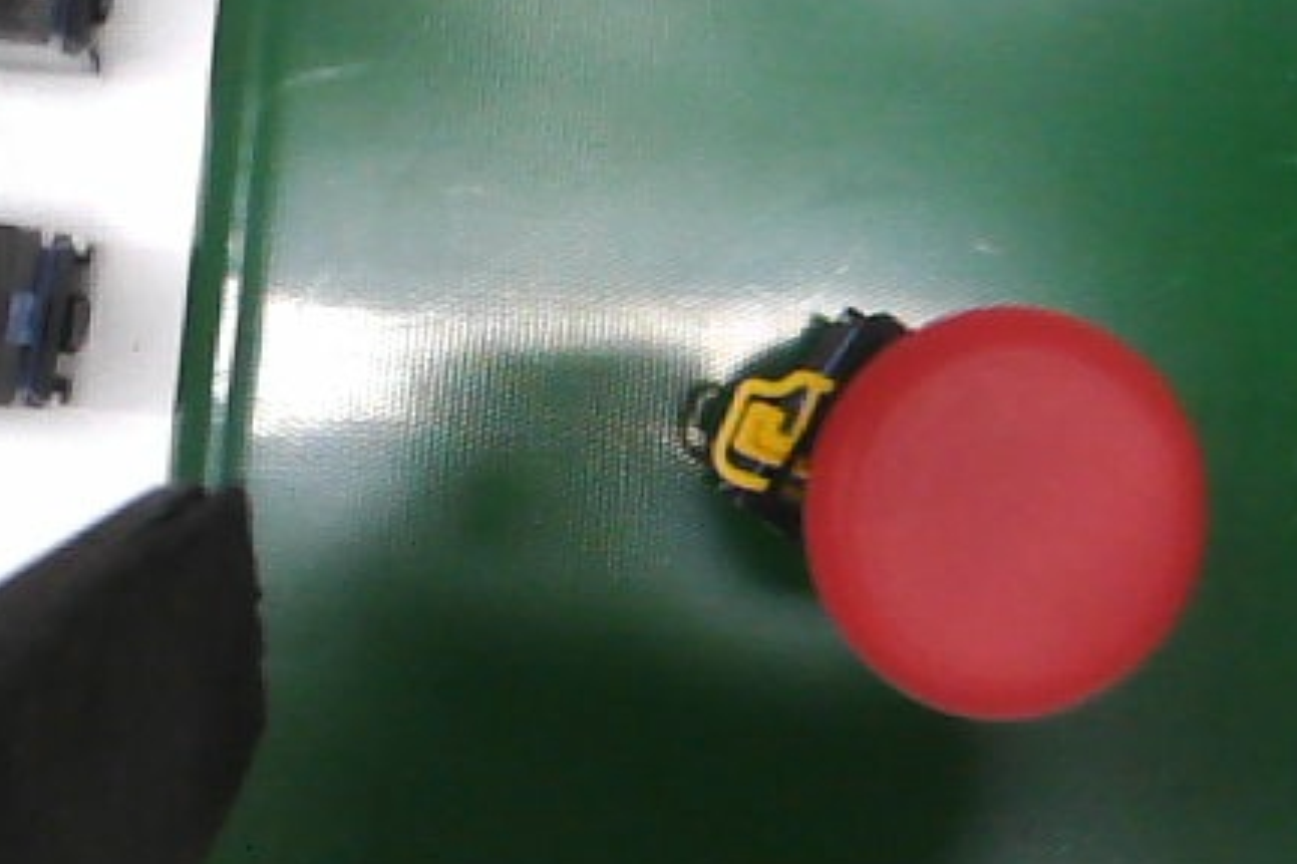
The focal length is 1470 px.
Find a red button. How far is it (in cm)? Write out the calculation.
Location: (1003, 492)
Edge pixels: (1005, 308), (1005, 717)
Apparent size = 717 - 308 = 409 px
Real size ≈ 4.0 cm
Distance = focal length * real size / apparent size = 1470 * 4.0 / 409 = 14.4 cm
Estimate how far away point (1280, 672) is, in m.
0.212
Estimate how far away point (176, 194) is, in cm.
26.4
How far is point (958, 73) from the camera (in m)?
0.215
